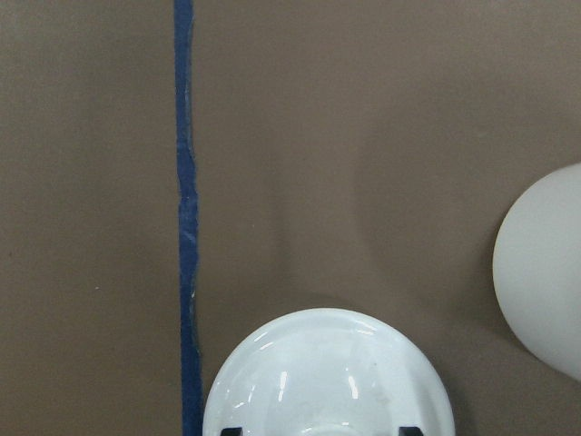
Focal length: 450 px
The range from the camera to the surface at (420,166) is 201 mm.
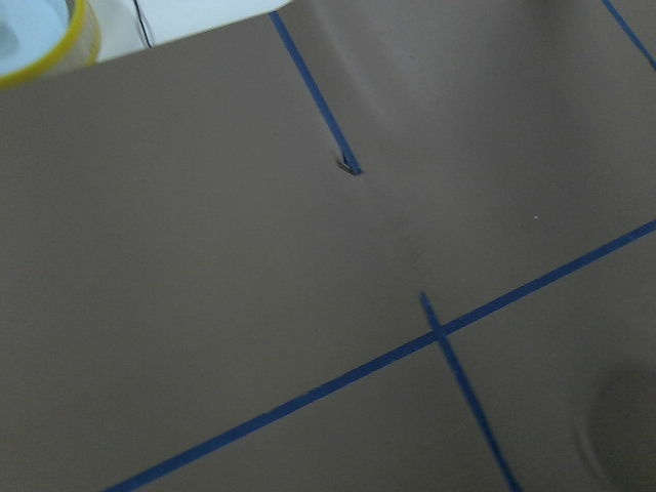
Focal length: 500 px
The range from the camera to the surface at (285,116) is 537 mm.
